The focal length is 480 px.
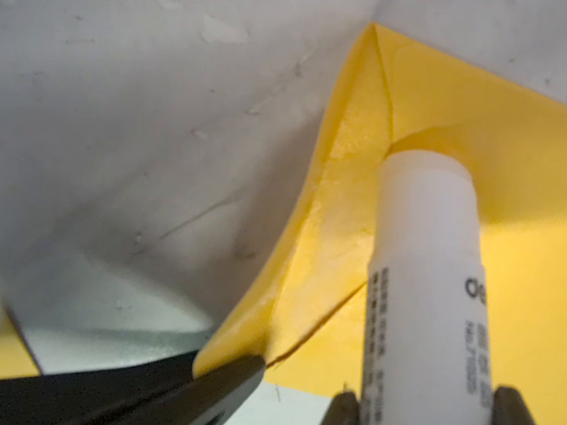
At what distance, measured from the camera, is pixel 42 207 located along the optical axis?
0.145 m

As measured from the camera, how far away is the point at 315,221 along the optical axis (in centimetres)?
12.6

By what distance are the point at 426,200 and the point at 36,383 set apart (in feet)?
0.294

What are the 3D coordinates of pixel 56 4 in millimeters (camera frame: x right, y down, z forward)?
(-45, -41, 112)

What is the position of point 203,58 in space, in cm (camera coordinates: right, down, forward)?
(-1.6, -3.2, 11.1)

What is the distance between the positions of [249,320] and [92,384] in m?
0.036

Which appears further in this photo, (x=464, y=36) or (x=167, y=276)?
(x=167, y=276)

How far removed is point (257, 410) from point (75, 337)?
59mm

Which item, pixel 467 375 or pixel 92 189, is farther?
pixel 92 189

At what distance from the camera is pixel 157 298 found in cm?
15.6

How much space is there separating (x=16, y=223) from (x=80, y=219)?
0.017 metres

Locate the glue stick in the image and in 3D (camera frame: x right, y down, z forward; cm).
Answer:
(428, 273), at (2.8, 1.1, 8.9)

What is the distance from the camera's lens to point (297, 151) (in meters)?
0.118

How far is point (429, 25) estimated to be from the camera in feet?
0.304

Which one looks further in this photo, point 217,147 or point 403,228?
point 217,147

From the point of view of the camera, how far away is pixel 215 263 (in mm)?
144

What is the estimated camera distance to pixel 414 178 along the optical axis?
10.0 cm

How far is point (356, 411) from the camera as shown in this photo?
91 mm
